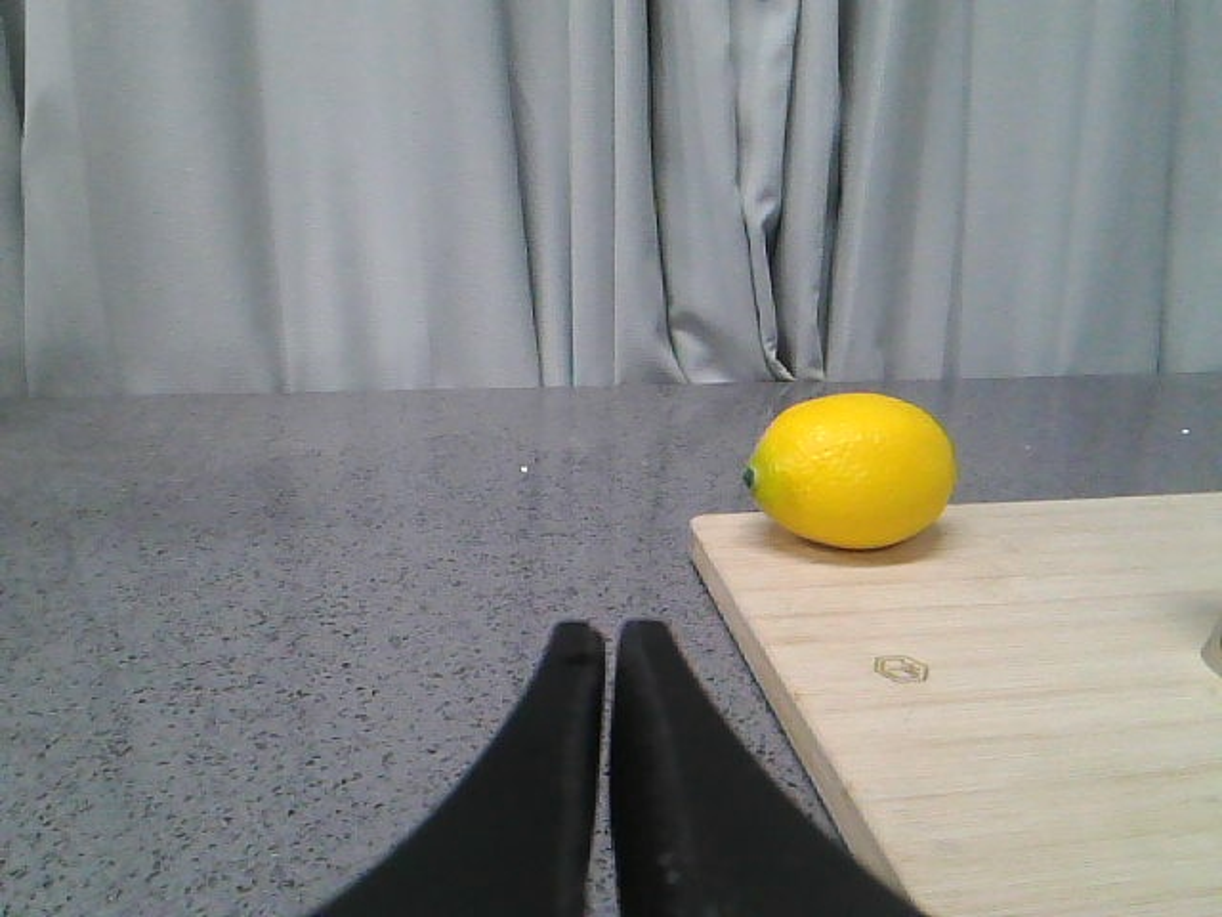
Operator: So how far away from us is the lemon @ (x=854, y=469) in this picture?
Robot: About 0.367 m.
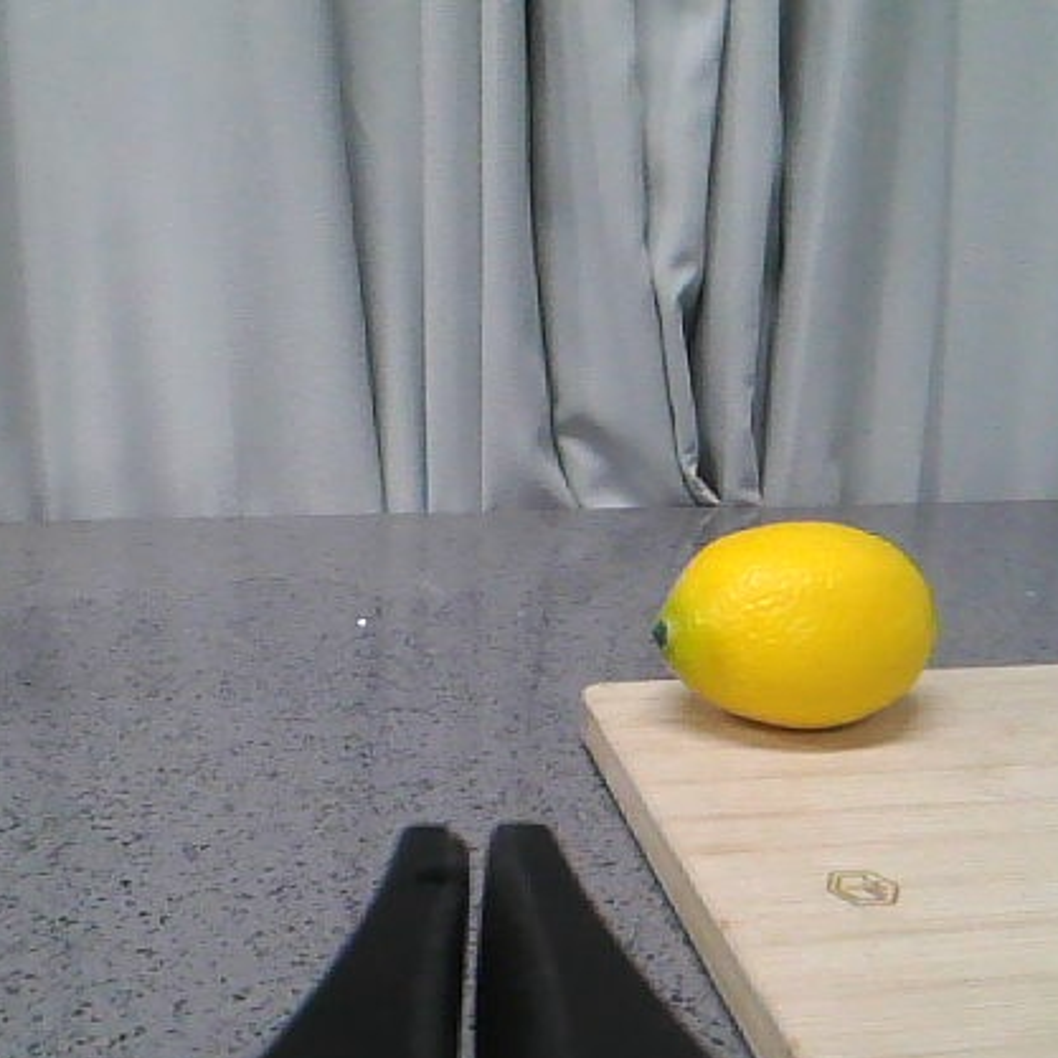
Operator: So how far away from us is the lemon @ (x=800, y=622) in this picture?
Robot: About 0.367 m.
